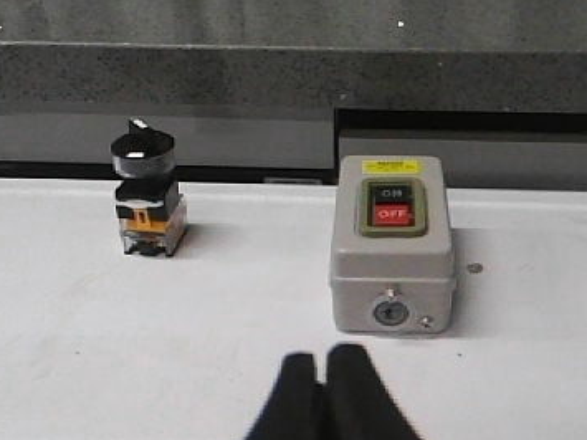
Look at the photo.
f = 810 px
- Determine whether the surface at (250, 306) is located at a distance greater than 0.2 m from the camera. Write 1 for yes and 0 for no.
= 1
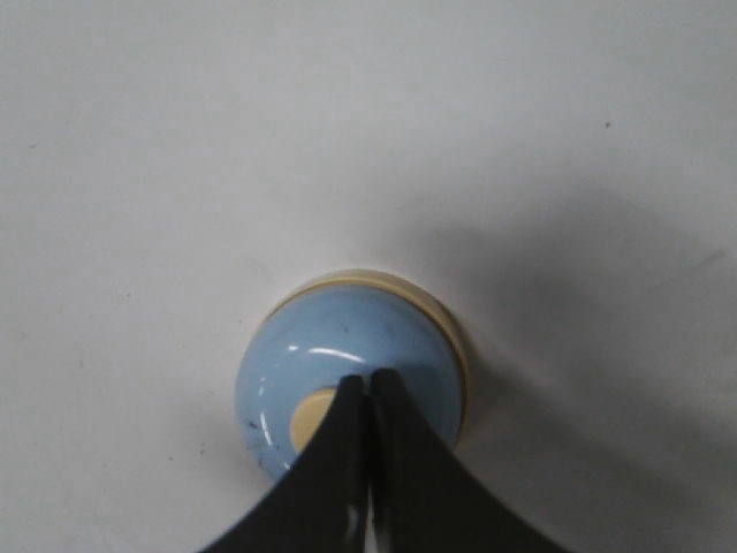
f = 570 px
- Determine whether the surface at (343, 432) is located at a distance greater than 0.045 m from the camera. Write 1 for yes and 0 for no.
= 1
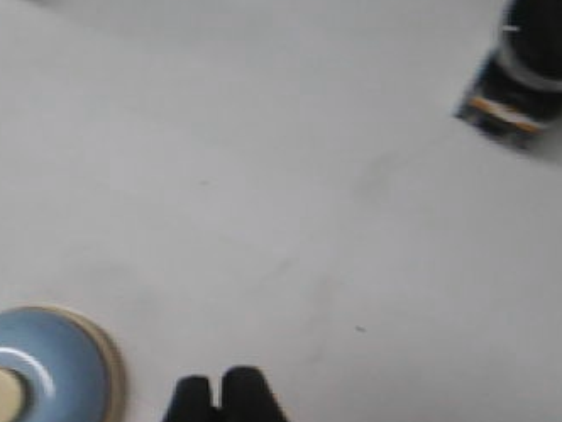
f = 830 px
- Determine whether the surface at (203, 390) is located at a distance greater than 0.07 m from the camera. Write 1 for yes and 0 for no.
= 1
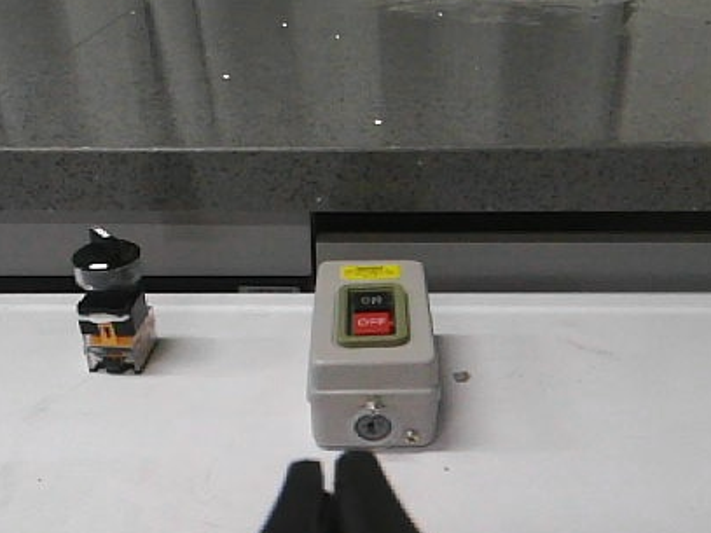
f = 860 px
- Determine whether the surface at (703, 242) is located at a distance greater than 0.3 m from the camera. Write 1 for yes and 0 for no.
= 1
